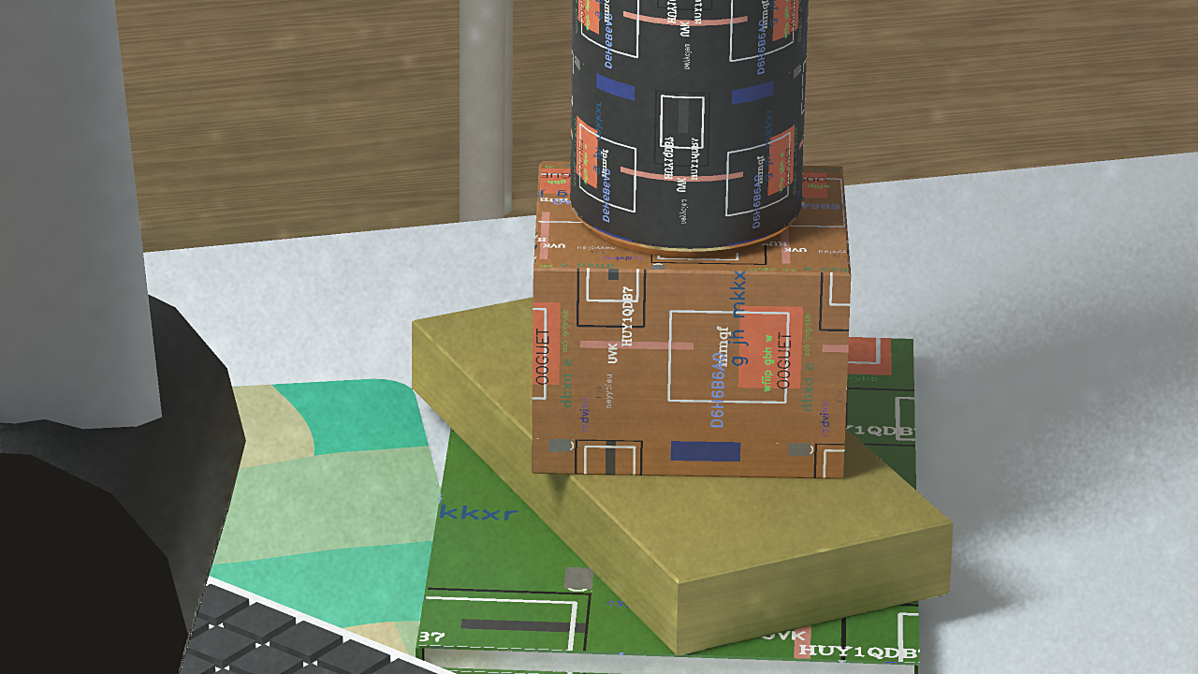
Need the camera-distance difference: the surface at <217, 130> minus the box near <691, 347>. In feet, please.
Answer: 7.0
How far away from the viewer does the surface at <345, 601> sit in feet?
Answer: 5.4
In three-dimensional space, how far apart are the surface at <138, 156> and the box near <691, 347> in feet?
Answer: 6.9
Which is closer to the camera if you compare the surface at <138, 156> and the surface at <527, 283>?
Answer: surface at <527, 283>
